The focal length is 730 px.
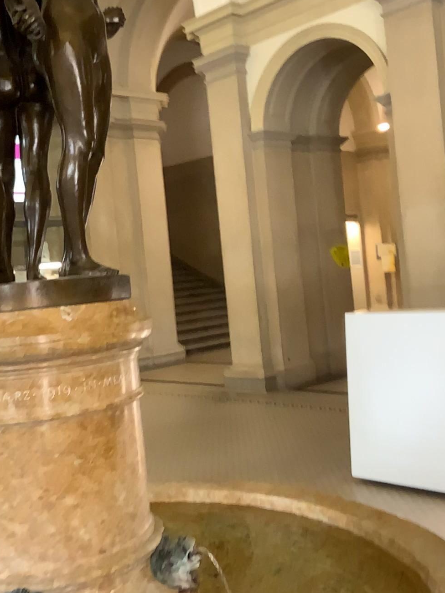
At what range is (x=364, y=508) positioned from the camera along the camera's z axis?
2.23 meters

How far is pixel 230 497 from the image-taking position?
2.47 meters

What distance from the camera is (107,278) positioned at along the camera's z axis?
1.58 meters

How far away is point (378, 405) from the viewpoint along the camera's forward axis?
15.8 feet

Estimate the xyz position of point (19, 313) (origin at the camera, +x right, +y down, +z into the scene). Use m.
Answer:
(-0.41, 0.03, 1.46)

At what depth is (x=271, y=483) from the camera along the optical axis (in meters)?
2.56

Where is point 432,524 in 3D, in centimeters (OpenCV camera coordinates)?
(123, 133, 433)

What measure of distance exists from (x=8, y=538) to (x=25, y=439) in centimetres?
21

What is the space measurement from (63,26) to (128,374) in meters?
0.78

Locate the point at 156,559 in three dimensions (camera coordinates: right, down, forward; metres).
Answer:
(-0.15, 0.59, 1.67)

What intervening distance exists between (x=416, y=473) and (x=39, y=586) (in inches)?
143

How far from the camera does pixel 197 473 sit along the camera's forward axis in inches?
191

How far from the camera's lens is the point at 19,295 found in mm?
1497

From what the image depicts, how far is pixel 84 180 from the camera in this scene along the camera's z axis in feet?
5.48

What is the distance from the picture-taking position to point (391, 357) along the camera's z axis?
187 inches
